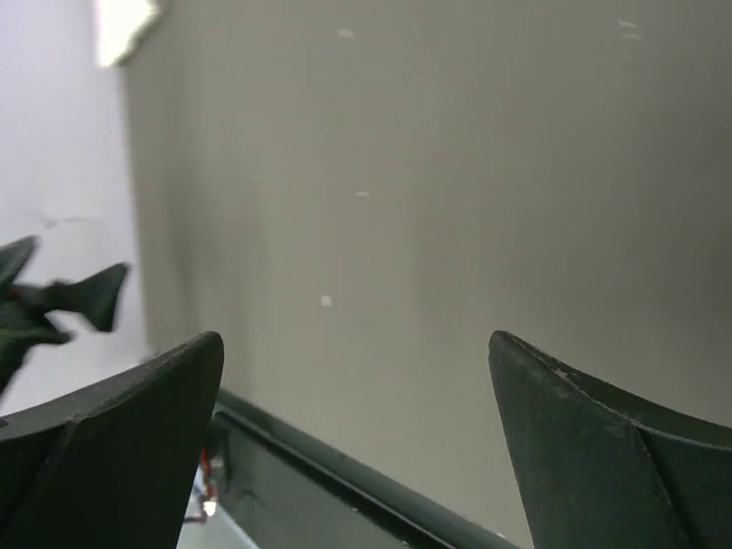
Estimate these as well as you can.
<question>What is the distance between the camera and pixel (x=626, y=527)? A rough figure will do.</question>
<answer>Close to 7 cm.</answer>
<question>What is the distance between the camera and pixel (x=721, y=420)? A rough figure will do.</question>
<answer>Close to 16 cm.</answer>
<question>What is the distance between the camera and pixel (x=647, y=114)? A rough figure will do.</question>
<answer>Close to 17 cm.</answer>
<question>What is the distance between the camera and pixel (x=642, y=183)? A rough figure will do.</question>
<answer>Close to 17 cm.</answer>
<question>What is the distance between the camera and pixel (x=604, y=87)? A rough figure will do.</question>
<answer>Close to 18 cm.</answer>
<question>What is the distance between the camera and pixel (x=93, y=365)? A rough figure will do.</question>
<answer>Close to 78 cm.</answer>
